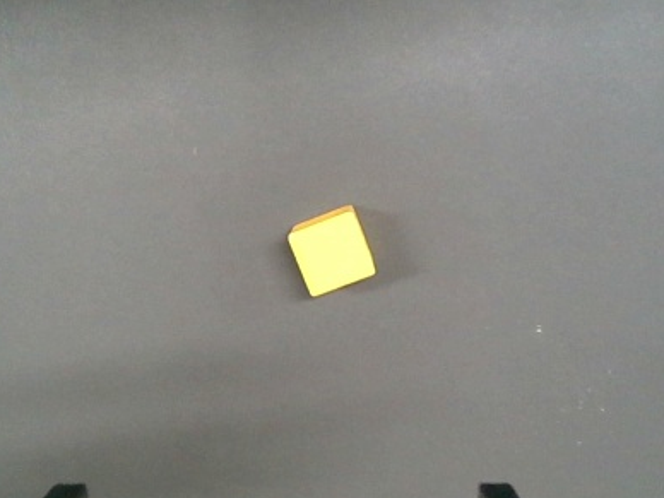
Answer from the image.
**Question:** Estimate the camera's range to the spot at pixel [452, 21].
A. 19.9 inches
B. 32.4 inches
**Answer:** A

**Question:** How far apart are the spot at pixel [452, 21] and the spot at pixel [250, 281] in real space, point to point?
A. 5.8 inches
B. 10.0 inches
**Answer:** B

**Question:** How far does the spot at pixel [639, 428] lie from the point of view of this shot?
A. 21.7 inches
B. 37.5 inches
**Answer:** A

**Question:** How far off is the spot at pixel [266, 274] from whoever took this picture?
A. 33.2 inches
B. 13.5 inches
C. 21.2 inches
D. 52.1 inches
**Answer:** C

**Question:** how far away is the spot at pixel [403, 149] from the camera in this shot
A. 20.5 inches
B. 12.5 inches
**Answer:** A

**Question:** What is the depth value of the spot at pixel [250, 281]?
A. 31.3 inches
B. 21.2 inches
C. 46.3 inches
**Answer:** B

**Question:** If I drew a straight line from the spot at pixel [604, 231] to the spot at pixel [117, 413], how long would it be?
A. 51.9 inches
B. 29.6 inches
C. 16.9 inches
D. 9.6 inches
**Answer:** C

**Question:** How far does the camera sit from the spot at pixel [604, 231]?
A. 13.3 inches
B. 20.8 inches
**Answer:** B

